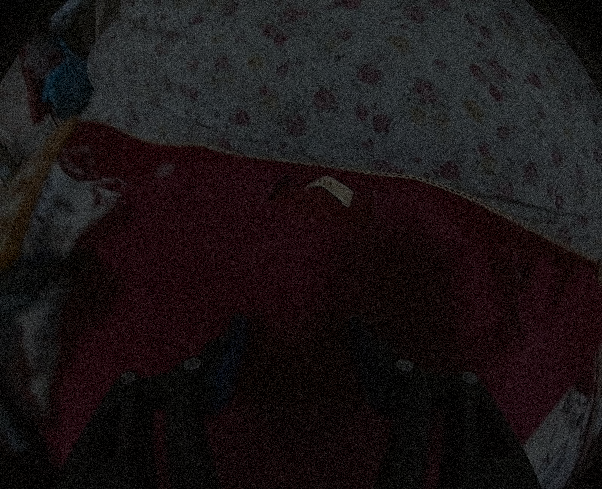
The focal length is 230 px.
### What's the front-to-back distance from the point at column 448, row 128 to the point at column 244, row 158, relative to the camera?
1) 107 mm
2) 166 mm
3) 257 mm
1

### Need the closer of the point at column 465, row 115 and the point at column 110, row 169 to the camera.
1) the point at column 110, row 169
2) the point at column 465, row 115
2

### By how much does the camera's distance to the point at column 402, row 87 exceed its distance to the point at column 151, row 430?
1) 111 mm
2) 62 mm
1

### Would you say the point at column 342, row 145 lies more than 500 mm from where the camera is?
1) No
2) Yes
1

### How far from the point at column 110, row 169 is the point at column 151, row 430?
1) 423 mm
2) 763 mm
1

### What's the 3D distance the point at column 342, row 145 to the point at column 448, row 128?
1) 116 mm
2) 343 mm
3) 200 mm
1

